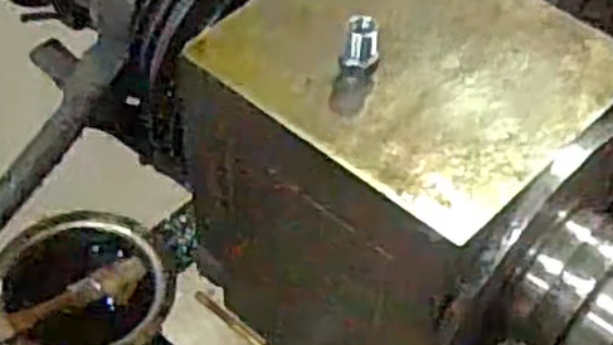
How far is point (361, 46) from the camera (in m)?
0.400
